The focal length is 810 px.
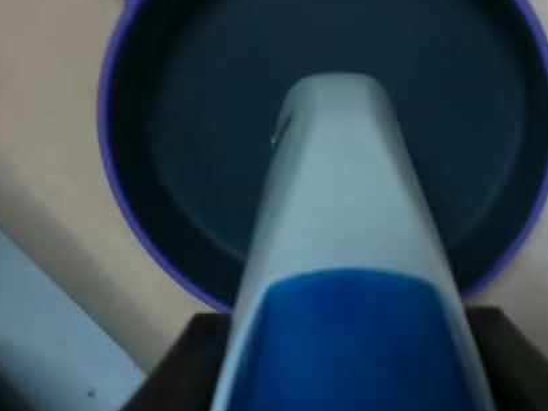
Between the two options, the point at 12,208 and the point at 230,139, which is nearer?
the point at 230,139

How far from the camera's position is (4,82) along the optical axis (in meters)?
0.297

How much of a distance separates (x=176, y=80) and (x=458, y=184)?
0.106 m

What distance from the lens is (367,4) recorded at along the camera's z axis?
0.270 meters

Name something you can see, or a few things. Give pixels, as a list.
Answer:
- dark blue cap (346, 406)

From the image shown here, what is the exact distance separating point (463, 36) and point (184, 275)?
0.403 ft

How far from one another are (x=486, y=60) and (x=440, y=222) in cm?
6.0

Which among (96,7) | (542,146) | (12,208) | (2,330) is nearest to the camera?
(542,146)

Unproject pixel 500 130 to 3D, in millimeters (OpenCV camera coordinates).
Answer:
(78, -26, 275)

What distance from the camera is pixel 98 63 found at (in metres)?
0.290

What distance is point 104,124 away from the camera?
26.4 cm

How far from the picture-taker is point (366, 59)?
276mm

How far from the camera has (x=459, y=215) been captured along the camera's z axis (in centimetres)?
28.8

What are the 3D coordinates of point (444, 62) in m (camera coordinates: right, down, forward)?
(0.058, -0.049, 0.272)

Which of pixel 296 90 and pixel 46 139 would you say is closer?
pixel 296 90

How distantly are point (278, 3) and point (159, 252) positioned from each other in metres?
0.093

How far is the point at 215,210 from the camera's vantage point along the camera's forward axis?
30.2 centimetres

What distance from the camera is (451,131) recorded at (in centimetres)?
28.0
